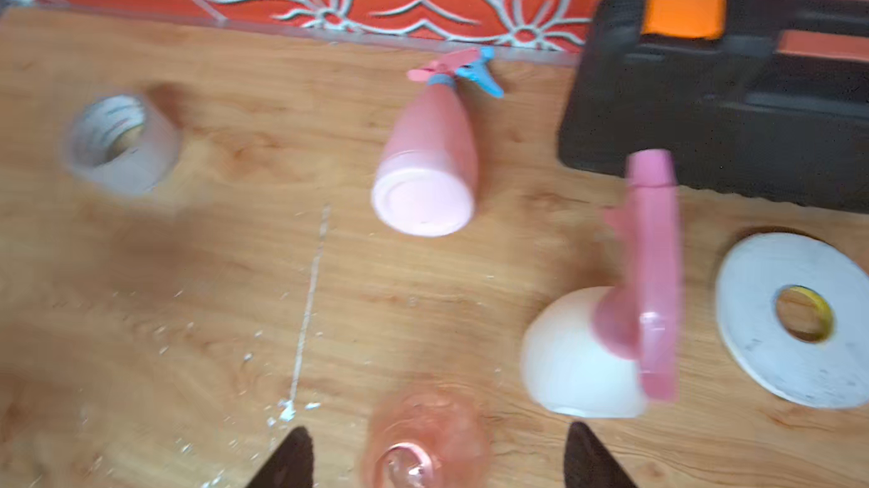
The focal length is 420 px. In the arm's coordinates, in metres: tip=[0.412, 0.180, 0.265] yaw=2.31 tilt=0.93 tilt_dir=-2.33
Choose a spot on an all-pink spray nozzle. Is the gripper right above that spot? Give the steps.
All-pink spray nozzle: pixel (636, 319)
Where the gripper would land: (473, 436)
Gap right in the picture ~ 0.068 m
Gap up in the picture ~ 0.039 m
Picture right, in the arm's axes = (cos(yaw), sin(yaw)) = (cos(2.31), sin(2.31)) = (-0.674, 0.739)
Picture up, in the arm's axes = (-sin(yaw), cos(yaw)) = (-0.739, -0.674)
Move = gap right * picture right + gap up * picture up = 0.068 * (-0.674, 0.739) + 0.039 * (-0.739, -0.674) = (-0.075, 0.024) m
New position = tip + move = (0.412, 0.180) + (-0.075, 0.024) = (0.337, 0.204) m
Length of the move = sqrt((-0.075)**2 + 0.024**2) = 0.079 m
Lined up (within 0.02 m)? 0.079 >= 0.02, so no
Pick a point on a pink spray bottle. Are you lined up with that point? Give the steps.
Pink spray bottle: pixel (598, 356)
Where the gripper would land: (473, 436)
Gap right in the picture ~ 0.068 m
Gap up in the picture ~ 0.036 m
Picture right, in the arm's axes = (cos(yaw), sin(yaw)) = (cos(2.31), sin(2.31)) = (-0.674, 0.739)
Picture up, in the arm's axes = (-sin(yaw), cos(yaw)) = (-0.739, -0.674)
Move = gap right * picture right + gap up * picture up = 0.068 * (-0.674, 0.739) + 0.036 * (-0.739, -0.674) = (-0.072, 0.026) m
New position = tip + move = (0.412, 0.180) + (-0.072, 0.026) = (0.340, 0.206) m
Length of the move = sqrt((-0.072)**2 + 0.026**2) = 0.077 m
Lined up (within 0.02 m)? 0.077 >= 0.02, so no
